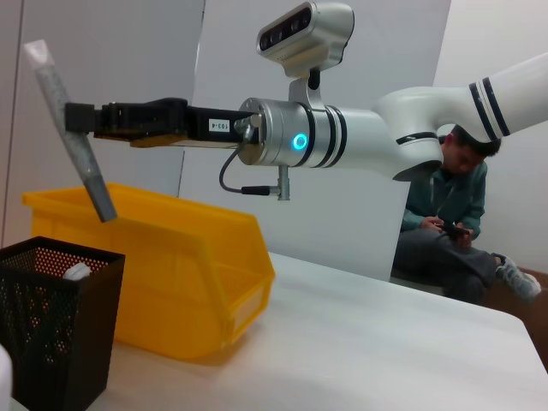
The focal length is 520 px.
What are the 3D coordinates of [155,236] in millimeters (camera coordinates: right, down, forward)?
(-98, 25, 453)

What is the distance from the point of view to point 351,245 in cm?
91.6

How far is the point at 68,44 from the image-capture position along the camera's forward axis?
62.0cm

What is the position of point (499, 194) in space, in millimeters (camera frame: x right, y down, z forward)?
(1241, -71, 2823)

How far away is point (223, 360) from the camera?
0.495 meters

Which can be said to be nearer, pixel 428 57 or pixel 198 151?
pixel 428 57

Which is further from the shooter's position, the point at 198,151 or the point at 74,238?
the point at 198,151

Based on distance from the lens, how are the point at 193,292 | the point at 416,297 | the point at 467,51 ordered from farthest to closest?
the point at 467,51 > the point at 416,297 > the point at 193,292

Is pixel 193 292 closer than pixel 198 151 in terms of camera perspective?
Yes

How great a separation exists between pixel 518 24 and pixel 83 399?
2.673m

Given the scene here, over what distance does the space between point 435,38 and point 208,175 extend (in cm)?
44.7

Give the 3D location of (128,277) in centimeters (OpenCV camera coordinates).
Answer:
(-12.7, 6.3, 47.2)

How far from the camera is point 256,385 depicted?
1.506 feet

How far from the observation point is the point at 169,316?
1.533ft

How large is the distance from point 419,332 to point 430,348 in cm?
4.4

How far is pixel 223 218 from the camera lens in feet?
1.878

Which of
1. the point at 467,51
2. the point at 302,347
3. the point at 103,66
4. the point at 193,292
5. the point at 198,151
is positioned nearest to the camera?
the point at 193,292

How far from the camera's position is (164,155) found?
0.898 m

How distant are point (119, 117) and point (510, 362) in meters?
0.518

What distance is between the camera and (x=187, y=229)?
58.6cm

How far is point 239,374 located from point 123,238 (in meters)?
0.160

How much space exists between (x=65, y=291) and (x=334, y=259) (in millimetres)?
647

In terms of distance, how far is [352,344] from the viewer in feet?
1.905
